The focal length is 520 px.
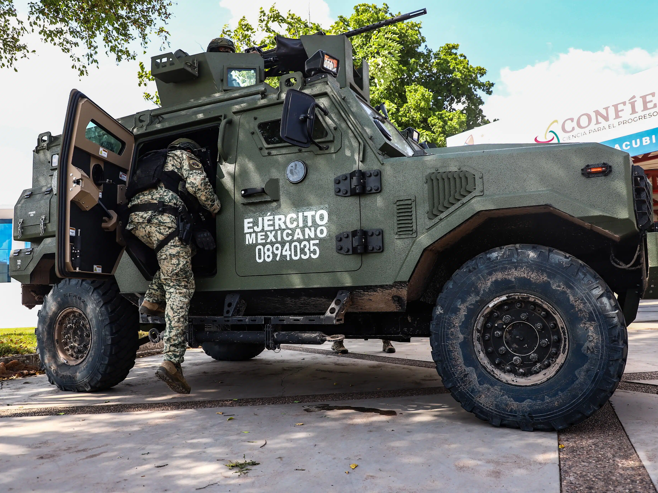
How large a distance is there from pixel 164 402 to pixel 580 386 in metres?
2.89

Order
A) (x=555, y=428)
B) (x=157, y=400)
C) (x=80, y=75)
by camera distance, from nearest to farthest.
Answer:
1. (x=555, y=428)
2. (x=157, y=400)
3. (x=80, y=75)

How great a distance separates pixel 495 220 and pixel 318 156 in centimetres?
130

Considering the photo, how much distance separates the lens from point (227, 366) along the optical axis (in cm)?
580

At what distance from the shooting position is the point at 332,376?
16.1 ft

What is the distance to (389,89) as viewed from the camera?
17.3m

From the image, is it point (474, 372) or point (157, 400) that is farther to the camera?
point (157, 400)

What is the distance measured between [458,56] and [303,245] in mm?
24357

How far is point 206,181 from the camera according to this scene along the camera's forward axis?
13.1 ft

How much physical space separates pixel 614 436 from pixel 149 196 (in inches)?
137

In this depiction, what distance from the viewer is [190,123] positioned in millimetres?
4328

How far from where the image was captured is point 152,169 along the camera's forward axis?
411 centimetres

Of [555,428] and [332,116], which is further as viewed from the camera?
[332,116]

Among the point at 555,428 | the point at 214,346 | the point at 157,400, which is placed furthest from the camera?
the point at 214,346

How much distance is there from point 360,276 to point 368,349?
3.70 meters

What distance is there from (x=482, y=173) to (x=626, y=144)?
11111 mm

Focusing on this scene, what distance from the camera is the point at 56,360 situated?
456cm

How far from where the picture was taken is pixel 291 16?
44.7 ft

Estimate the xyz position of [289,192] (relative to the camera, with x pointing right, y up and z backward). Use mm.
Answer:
(-283, 388, -3790)

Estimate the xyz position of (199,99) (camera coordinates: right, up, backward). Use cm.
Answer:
(-108, 122, -437)

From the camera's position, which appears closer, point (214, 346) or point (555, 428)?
point (555, 428)

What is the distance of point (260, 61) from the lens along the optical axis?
4.43 metres

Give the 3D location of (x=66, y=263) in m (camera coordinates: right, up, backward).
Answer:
(-1.91, -0.12, -3.87)
